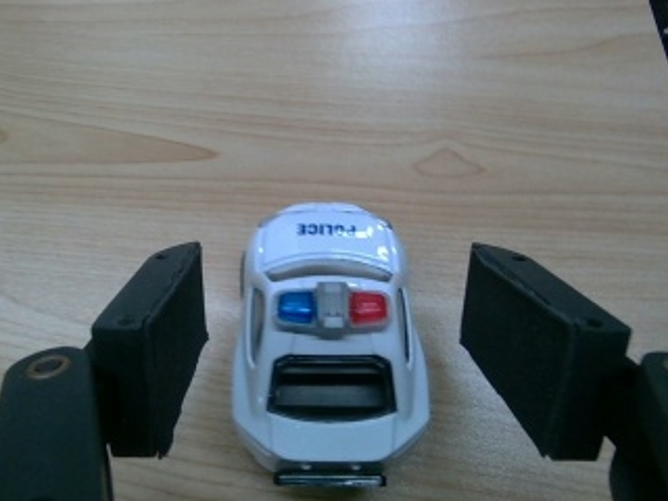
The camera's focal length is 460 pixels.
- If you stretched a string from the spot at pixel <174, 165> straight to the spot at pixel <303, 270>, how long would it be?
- about 6.9 cm
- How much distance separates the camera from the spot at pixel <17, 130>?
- about 14.4 cm
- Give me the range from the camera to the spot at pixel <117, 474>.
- about 10.3 cm
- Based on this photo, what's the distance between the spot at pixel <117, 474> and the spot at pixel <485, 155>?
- about 13.7 cm
